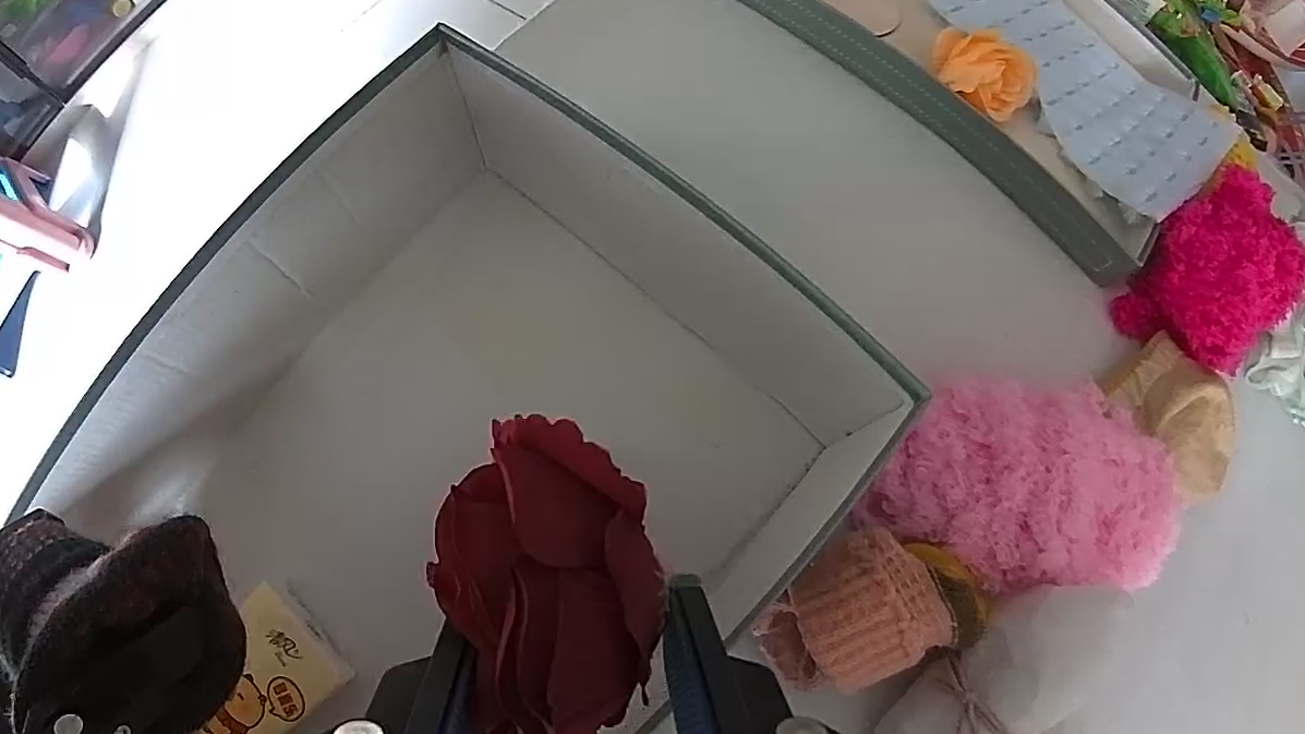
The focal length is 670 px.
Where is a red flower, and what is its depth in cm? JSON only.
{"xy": [550, 582], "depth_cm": 10.4}
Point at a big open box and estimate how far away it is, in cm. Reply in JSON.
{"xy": [484, 310], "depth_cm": 28.0}
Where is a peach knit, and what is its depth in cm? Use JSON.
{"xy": [866, 615], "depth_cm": 19.5}
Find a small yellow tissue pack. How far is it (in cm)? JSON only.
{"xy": [277, 675], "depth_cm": 23.8}
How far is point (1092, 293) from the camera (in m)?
0.264
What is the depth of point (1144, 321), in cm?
24.6
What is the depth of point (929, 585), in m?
0.192
